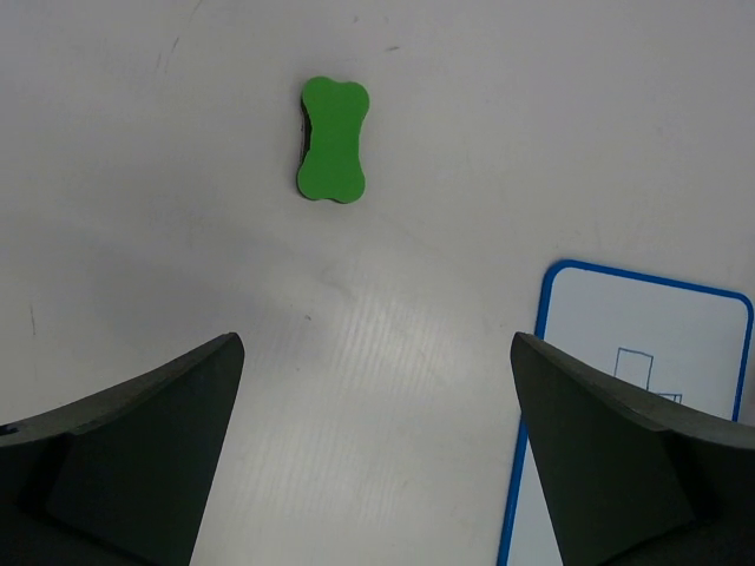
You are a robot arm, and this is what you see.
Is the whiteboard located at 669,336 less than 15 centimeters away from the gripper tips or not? No
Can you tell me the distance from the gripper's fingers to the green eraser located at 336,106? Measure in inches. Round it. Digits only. 7
